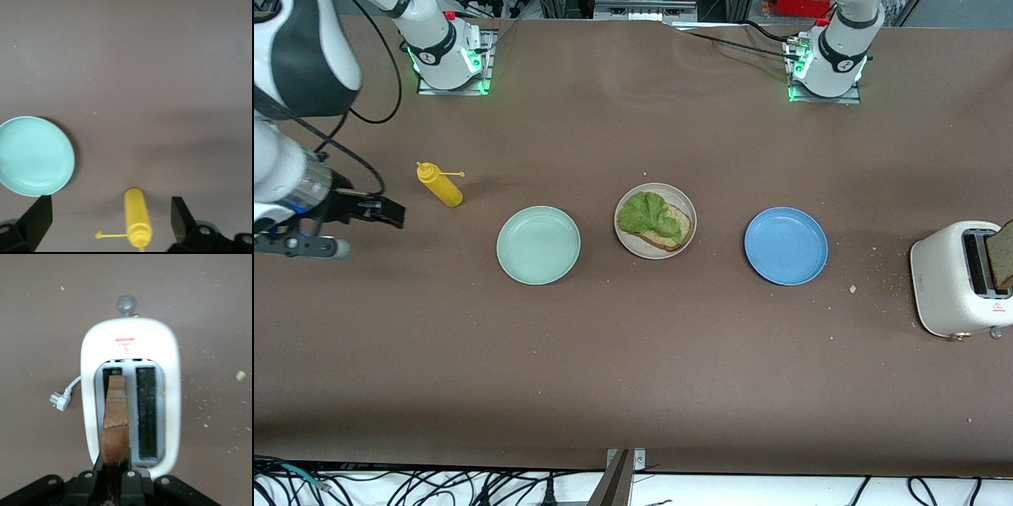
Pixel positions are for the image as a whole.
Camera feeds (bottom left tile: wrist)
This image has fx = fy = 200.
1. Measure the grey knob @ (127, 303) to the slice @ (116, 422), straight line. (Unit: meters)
0.169 meters
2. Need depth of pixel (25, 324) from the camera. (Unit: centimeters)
41.5 centimeters
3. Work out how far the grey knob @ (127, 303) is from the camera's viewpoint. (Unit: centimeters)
25.8 centimeters
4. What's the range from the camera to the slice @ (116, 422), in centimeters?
14.8 centimeters
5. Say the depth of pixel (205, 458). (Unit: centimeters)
43.7 centimeters
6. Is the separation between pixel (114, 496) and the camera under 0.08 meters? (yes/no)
no
